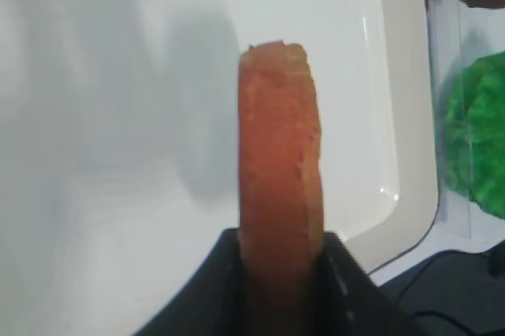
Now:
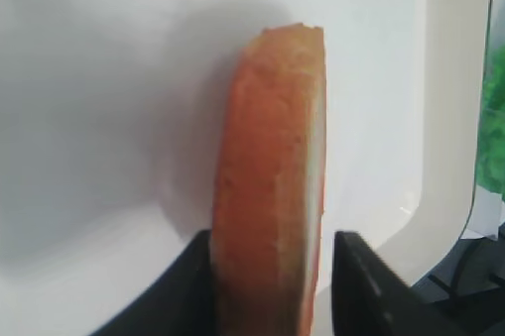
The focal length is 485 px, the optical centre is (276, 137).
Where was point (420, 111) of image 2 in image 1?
[388, 117]
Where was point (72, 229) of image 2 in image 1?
[114, 160]
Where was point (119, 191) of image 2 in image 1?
[146, 139]
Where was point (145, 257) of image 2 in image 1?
[162, 193]
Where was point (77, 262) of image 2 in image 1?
[116, 185]
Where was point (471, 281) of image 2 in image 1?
[487, 316]
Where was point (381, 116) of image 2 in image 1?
[352, 116]
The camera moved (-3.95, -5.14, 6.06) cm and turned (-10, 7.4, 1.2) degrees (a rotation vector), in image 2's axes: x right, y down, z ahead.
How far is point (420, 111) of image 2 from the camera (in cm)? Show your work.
Match in image 1: (388, 117)
Lens distortion: small
Corrected for the turn = (388, 117) rotated by (10, -7.4, -1.2) degrees = (324, 30)
Disparity in x = 324 − 420 = -96 px
Pixels from centre = 324 − 276 = 48 px
Depth = (focal length × move right − pixels from centre × move ahead) / disparity = (485 × (-3.95) − 48 × 6.06) / (-96) = (-1915.75 − 290.88) / (-96) = -2206.63 / (-96) = 23.0 cm
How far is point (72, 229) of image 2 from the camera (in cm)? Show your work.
Match in image 1: (114, 160)
Lens distortion: small
Corrected for the turn = (114, 160) rotated by (10, -7.4, -1.2) degrees = (39, 78)
Disparity in y = 78 − 229 = -151 px
Pixels from centre = 78 − 137 = -59 px
Depth = (focal length × move down − pixels from centre × move ahead) / disparity = (485 × (-5.14) − (-59) × 6.06) / (-151) = (-2492.9 − (-357.54)) / (-151) = -2135.36 / (-151) = 14.1 cm
